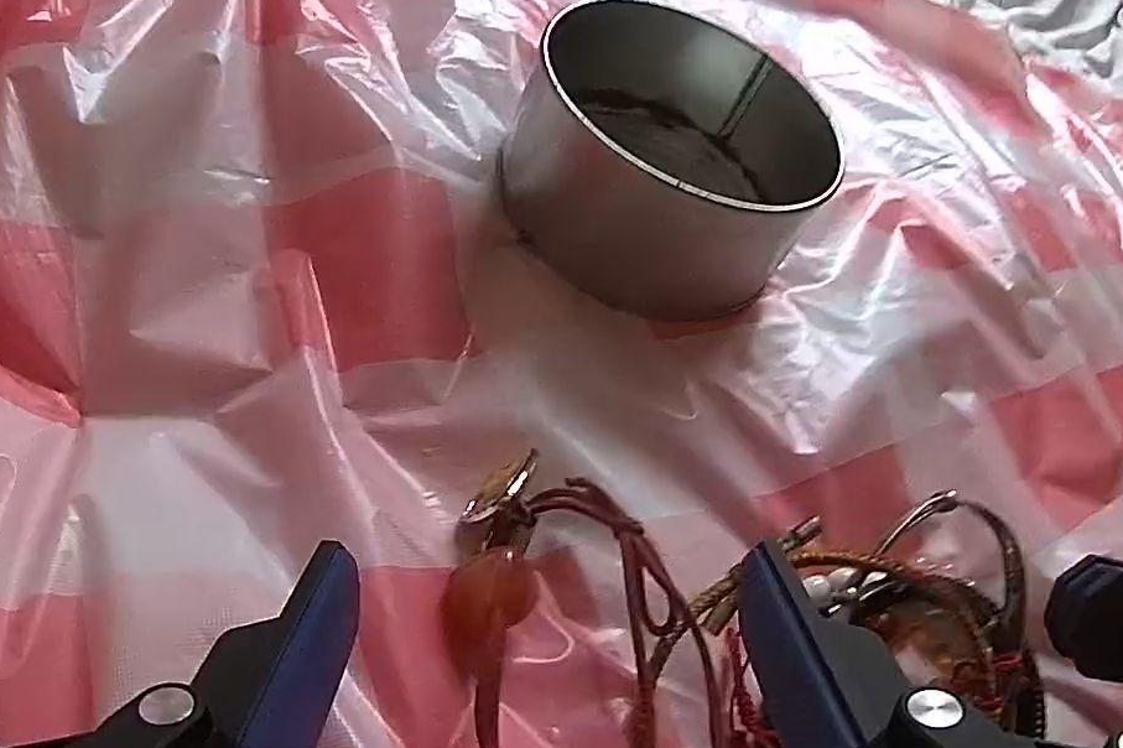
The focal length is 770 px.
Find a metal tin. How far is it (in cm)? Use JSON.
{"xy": [710, 129], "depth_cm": 27.1}
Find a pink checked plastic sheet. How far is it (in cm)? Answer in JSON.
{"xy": [36, 252], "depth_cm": 15.7}
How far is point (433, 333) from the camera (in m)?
0.190
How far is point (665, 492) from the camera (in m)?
0.182
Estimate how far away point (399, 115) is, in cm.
21.6
